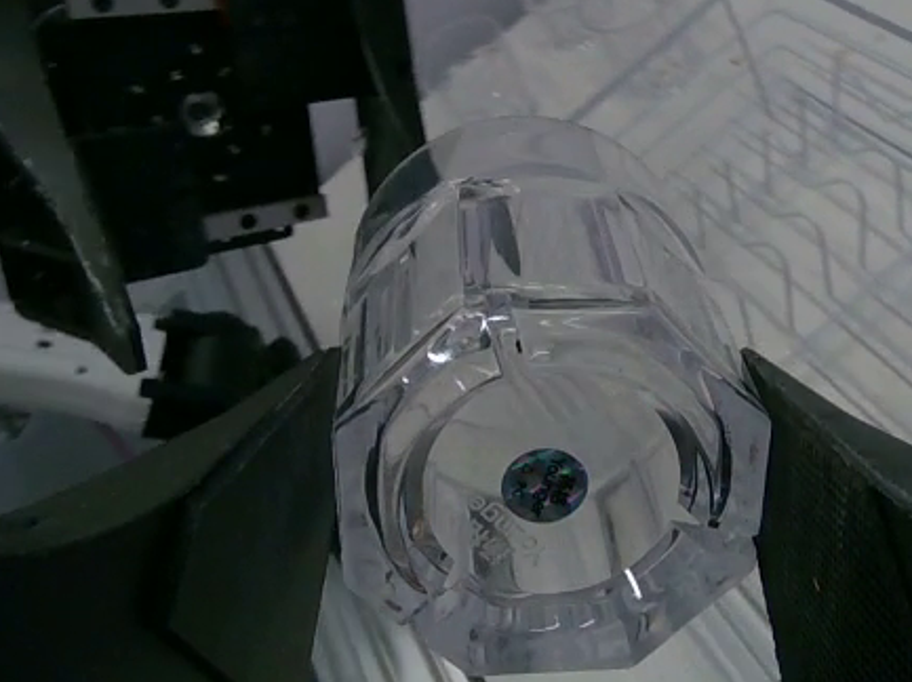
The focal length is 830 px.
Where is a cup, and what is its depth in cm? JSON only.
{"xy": [540, 398], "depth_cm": 11.2}
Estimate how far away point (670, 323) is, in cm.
11.6
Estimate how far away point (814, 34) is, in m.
0.650
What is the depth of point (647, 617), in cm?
12.4
